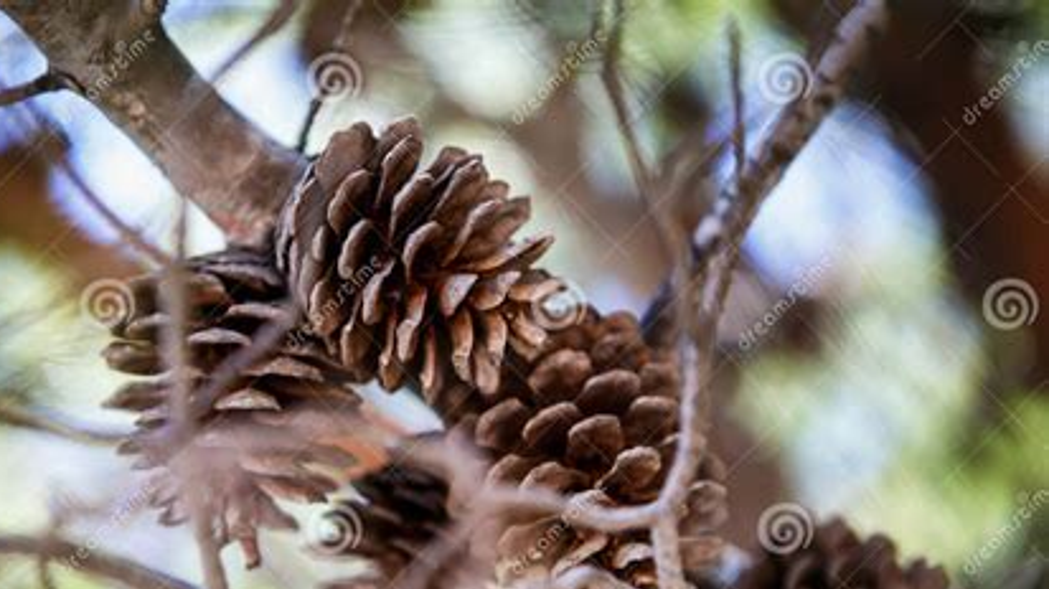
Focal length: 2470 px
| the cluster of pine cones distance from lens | 61.1 centimeters. |
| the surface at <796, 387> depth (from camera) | 64.9 centimeters. |
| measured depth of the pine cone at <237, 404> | 60.2 centimeters. |
